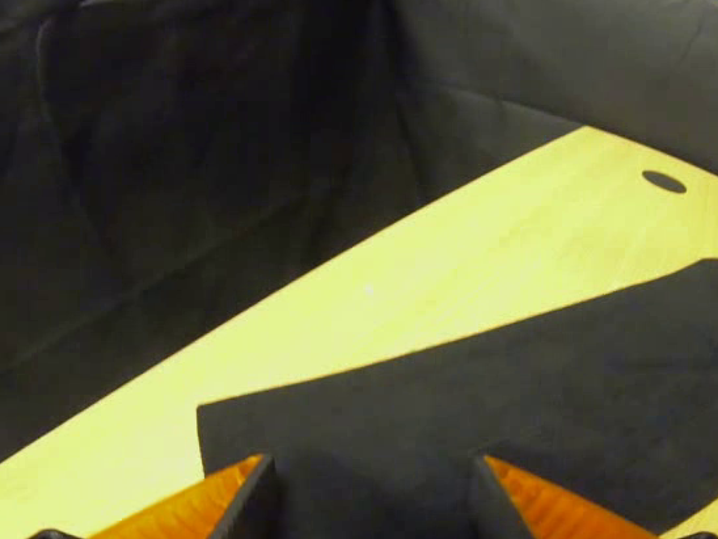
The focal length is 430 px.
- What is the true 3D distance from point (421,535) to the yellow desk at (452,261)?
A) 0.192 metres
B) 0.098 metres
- A
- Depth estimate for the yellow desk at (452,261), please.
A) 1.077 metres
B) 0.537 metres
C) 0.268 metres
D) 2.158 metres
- C
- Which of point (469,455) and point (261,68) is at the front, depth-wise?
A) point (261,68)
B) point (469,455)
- B
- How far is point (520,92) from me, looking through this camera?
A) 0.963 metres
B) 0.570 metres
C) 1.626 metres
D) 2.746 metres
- B
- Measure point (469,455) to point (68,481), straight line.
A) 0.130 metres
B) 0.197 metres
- B
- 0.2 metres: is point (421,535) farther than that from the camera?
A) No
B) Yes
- A
